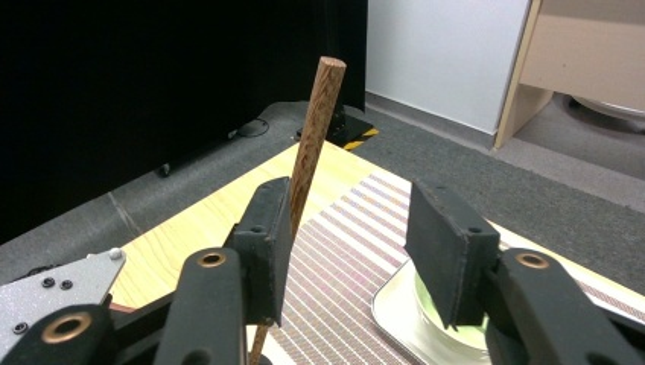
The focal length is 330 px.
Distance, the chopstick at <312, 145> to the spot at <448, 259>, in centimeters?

5.0 centimeters.

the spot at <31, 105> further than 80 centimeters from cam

Yes.

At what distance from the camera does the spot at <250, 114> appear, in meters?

1.718 meters.

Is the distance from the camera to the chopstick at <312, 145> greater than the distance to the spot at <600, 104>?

No.

